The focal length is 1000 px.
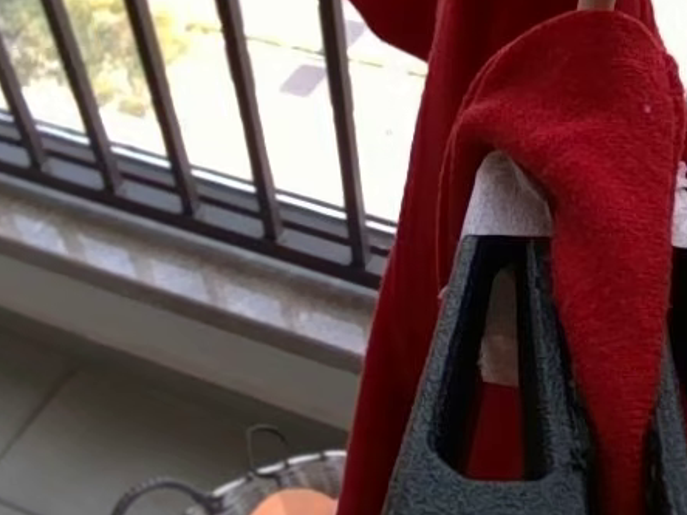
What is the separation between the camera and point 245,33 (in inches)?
53.69

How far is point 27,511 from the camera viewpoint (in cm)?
174.3

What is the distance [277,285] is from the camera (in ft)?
5.285

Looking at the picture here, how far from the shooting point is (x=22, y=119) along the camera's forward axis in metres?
1.736

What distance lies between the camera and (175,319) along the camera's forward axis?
168.4 centimetres

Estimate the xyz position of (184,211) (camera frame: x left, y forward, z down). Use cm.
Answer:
(24.3, 164.0, -7.7)

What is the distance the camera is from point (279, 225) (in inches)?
61.72

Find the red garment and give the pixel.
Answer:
(579, 115)

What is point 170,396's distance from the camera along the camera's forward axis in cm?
182.5

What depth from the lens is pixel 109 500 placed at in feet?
5.668
